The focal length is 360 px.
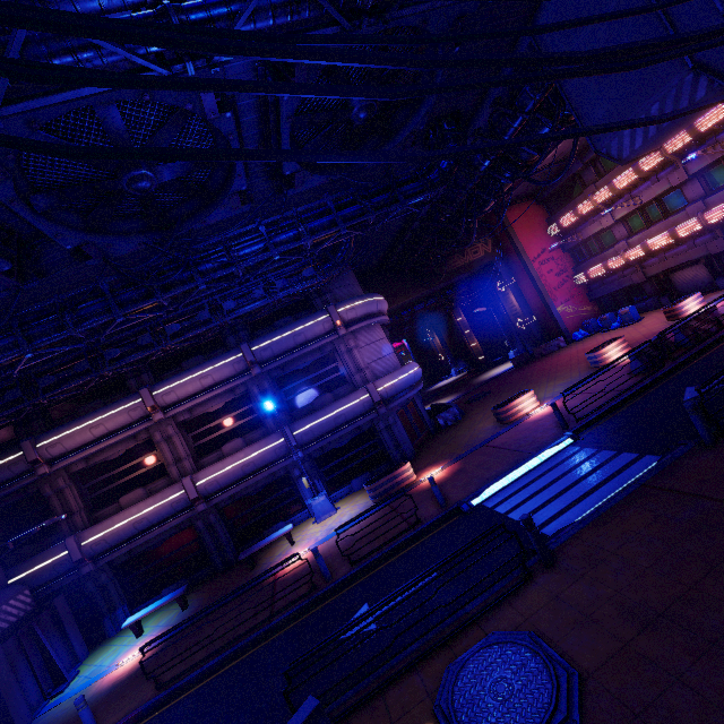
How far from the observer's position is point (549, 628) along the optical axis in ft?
19.6

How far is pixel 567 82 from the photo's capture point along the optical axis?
36.7ft

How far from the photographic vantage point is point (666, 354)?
50.9 feet

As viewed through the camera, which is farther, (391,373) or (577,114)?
(391,373)

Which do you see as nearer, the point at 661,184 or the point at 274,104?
the point at 274,104

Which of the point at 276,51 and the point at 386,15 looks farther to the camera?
the point at 386,15

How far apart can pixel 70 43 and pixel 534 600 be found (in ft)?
33.9

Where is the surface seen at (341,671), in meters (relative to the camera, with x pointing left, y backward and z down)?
(0.44, -7.61, 6.50)

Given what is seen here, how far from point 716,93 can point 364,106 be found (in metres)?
8.76

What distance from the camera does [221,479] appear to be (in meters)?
17.0

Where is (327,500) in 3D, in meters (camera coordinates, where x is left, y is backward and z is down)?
(1.64, -17.23, 6.60)

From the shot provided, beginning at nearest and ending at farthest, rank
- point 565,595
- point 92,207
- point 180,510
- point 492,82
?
point 492,82
point 565,595
point 92,207
point 180,510

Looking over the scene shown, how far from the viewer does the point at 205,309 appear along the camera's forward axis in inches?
626

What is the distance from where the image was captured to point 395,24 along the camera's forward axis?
772cm

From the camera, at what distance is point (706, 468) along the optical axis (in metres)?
7.79

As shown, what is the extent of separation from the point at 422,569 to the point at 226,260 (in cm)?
1036

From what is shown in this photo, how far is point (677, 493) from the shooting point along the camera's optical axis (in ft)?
24.6

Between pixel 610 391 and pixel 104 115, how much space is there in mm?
18074

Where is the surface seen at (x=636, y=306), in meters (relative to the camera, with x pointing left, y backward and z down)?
(-20.77, -27.41, -4.24)

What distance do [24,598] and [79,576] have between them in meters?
1.80

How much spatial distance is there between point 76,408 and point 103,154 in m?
21.1

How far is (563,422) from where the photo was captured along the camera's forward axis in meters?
13.4

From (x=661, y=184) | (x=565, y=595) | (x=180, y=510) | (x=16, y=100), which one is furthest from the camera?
(x=661, y=184)
